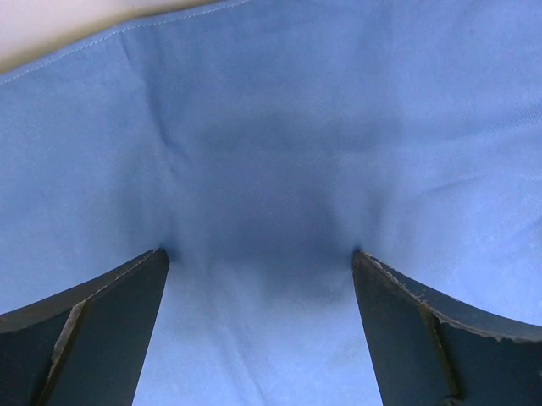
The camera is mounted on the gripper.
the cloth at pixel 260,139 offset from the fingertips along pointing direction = 3.2cm
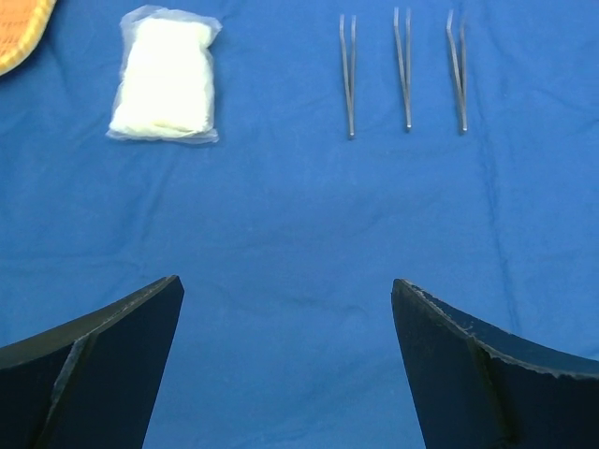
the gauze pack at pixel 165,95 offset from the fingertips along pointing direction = 20.0cm
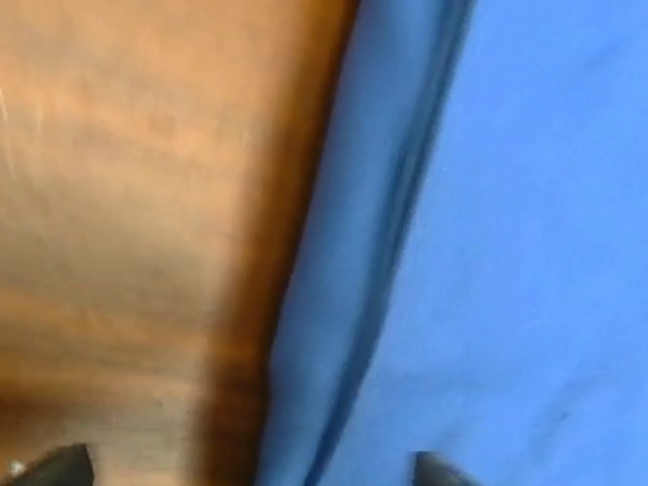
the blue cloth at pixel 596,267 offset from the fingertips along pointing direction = 5.6cm
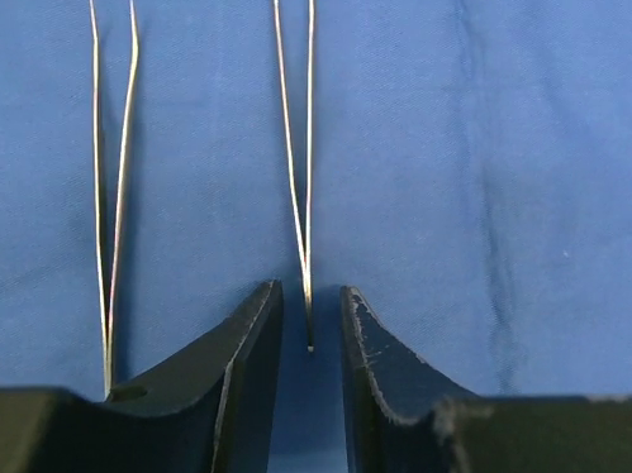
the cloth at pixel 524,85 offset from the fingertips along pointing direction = 5.9cm
